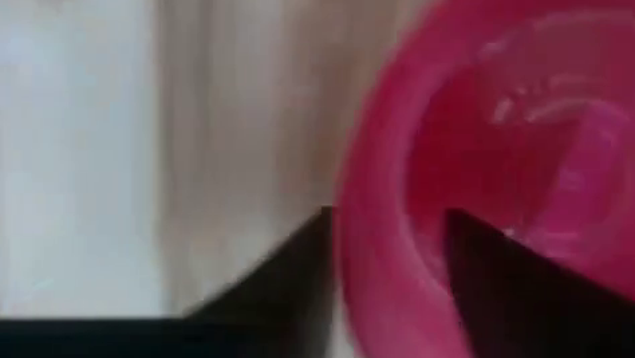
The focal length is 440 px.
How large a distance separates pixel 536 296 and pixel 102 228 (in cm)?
12.8

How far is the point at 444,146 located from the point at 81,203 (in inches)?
4.42

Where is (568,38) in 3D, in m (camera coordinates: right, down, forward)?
(0.063, -0.035, 0.102)

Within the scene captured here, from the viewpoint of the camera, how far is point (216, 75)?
0.123 m

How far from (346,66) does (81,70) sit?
0.078 meters

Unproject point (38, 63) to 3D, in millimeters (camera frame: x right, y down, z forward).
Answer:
(-81, -34, 132)

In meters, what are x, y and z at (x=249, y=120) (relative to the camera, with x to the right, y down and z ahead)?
(-0.019, -0.017, 0.125)

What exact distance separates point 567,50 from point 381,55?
0.155 feet

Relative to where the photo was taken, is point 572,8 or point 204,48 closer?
point 572,8

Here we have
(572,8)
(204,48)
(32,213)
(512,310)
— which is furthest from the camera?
(32,213)

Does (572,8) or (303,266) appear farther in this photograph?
(572,8)

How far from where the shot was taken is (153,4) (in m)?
0.120

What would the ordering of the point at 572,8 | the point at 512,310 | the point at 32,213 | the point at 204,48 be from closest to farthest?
the point at 512,310 < the point at 572,8 < the point at 204,48 < the point at 32,213

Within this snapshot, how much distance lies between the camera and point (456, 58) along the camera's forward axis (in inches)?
4.22

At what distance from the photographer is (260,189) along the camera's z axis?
129 millimetres

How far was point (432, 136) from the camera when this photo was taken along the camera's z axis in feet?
0.373

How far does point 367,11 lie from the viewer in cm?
11.1

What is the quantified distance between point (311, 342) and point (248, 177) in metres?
0.069

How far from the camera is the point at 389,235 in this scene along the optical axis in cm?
12.1

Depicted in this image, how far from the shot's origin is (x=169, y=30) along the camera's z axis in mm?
121

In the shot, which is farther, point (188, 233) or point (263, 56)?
point (188, 233)

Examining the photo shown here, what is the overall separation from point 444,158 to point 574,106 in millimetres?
36

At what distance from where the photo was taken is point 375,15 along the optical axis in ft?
0.362
